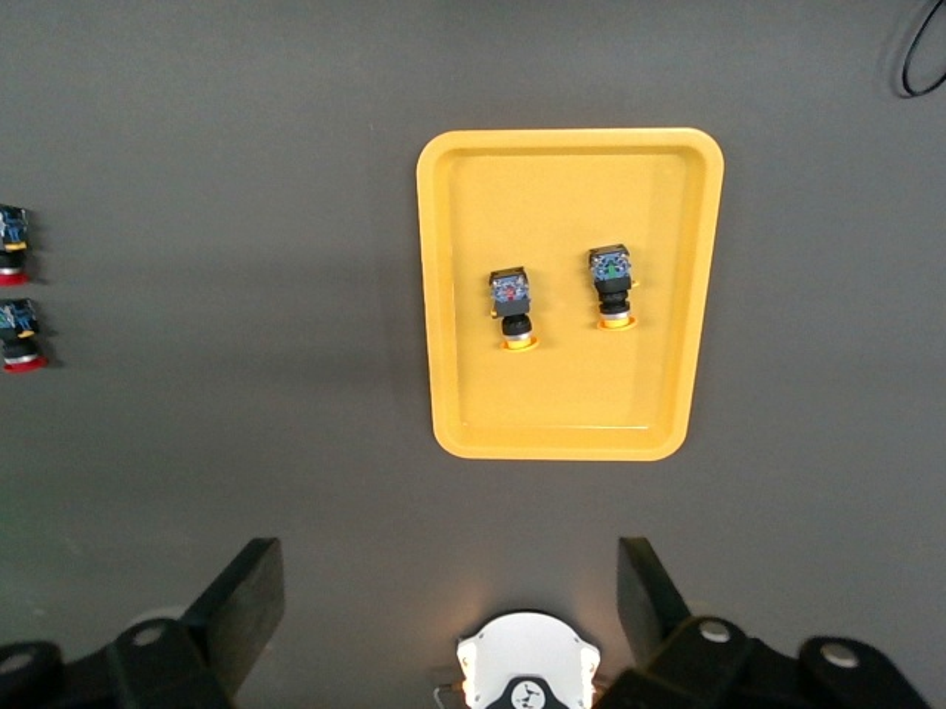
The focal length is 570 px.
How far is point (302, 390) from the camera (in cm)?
63.5
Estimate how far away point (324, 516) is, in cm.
70.6
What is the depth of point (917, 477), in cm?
62.8
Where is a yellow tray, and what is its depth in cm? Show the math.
Location: (510, 198)
Edge pixels: (569, 130), (569, 458)
Size in the image = 458 - 130 = 328 px
Physical size ~ 32.9 cm
Depth = focal length * physical size / size in the image = 570 * 32.9 / 328 = 57.2 cm
